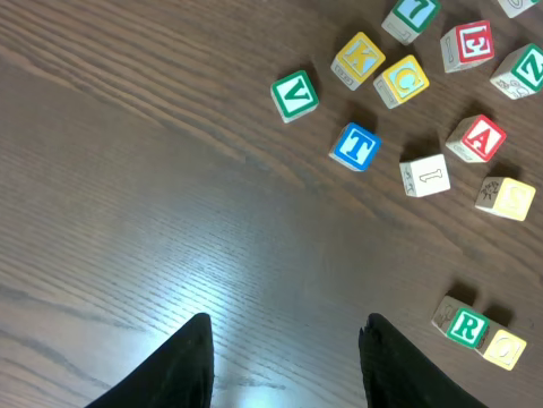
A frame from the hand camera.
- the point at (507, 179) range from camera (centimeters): 29.9
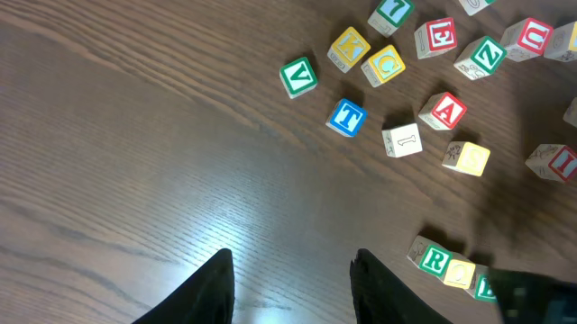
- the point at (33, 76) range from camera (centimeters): 31.7
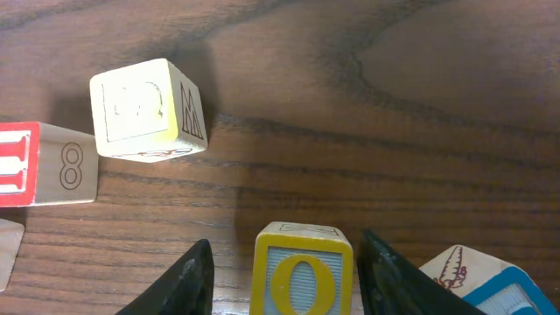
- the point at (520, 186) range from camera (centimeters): 11.1
